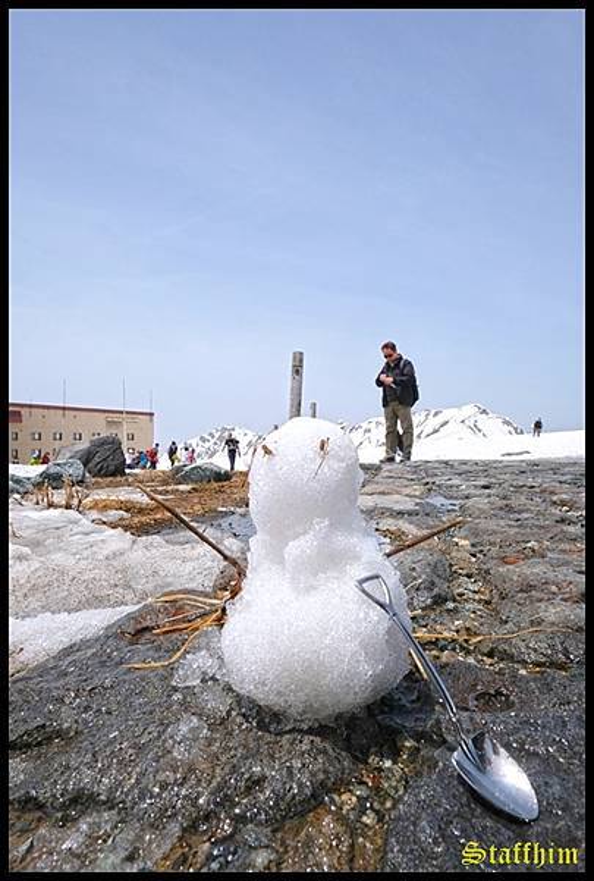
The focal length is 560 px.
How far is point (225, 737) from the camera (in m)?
0.267
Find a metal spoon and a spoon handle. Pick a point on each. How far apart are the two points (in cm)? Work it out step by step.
Metal spoon: at (474, 748), depth ≈ 25.3 cm
Spoon handle: at (414, 648), depth ≈ 26.2 cm
Difference across the image ≈ 4.9 cm
Depth difference = 26.2 - 25.3 = 0.9 cm
Straight-line distance = √(difference across the image² + depth difference²) = √(4.9² + 0.9²) = 5.0 cm
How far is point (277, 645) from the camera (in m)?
0.270
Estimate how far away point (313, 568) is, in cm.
29.1
